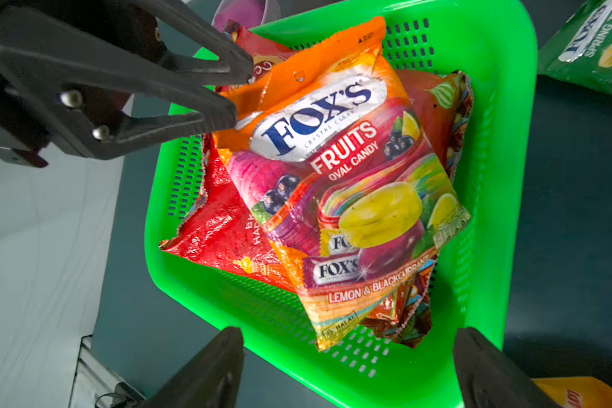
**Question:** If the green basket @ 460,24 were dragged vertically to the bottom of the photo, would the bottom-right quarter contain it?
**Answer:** Yes.

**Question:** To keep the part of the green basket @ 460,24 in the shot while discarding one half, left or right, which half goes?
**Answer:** Left.

